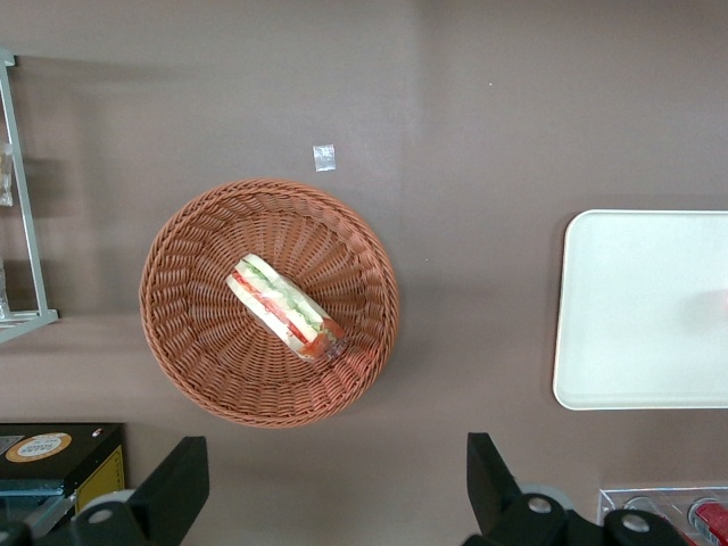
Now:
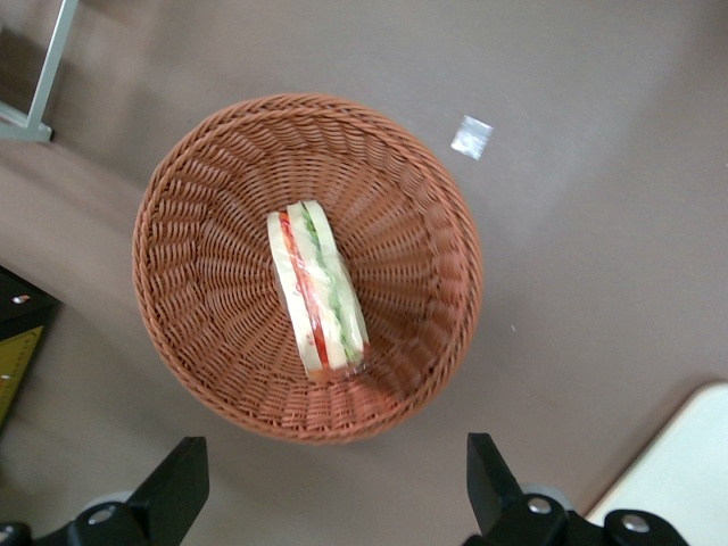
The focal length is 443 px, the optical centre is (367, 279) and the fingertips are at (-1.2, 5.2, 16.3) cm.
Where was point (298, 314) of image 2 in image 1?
[274, 324]
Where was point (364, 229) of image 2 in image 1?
[292, 253]
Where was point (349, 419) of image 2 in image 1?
[355, 379]
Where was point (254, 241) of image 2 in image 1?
[227, 303]
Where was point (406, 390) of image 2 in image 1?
[378, 338]
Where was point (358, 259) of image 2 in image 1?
[300, 274]
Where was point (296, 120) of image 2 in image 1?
[208, 211]
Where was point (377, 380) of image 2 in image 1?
[359, 345]
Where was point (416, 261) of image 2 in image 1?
[337, 253]
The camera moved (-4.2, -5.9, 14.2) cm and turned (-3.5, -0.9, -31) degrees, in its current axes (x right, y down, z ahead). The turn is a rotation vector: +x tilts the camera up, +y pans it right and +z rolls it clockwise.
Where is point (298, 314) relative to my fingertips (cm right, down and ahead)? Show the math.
Same point in image 1: (274, 324)
Lens distortion: small
Without the rotation = (274, 324) rotated by (3.5, 0.9, 31) degrees = (278, 246)
Parallax in y = 246 − 314 = -68 px
Pixels from centre = 246 − 279 = -33 px
Depth = (focal length × move down − pixels from centre × move ahead) / parallax = (443 × (-5.9) − (-33) × 14.2) / (-68) = (-2613.7 − (-468.6)) / (-68) = -2145.1 / (-68) = 31.5 cm
Right of the camera = (x − centre x) × depth / focal length = (298 − 367) × 31.5 / 443 = -4.9 cm
Down from the camera = (y − centre y) × depth / focal length = (314 − 279) × 31.5 / 443 = 2.5 cm
Offset = (right, down, depth) − fingertips = (-4.9, 2.5, 31.5) − (-1.2, 5.2, 16.3) = (-3.7, -2.7, 15.2) cm
Between the fingers? no
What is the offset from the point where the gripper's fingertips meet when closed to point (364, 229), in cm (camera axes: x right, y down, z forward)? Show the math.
Same point in image 1: (292, 253)
Lens distortion: small
Without the rotation = (292, 253) rotated by (3.5, 0.9, 31) degrees = (330, 194)
Parallax in y = 194 − 229 = -35 px
Pixels from centre = 194 − 279 = -85 px
Depth = (focal length × move down − pixels from centre × move ahead) / parallax = (443 × (-5.9) − (-85) × 14.2) / (-35) = (-2613.7 − (-1207)) / (-35) = -1406.7 / (-35) = 40.2 cm
Right of the camera = (x − centre x) × depth / focal length = (364 − 367) × 40.2 / 443 = -0.3 cm
Down from the camera = (y − centre y) × depth / focal length = (229 − 279) × 40.2 / 443 = -4.5 cm
Offset = (right, down, depth) − fingertips = (-0.3, -4.5, 40.2) − (-1.2, 5.2, 16.3) = (0.9, -9.7, 23.9) cm
Between the fingers? no
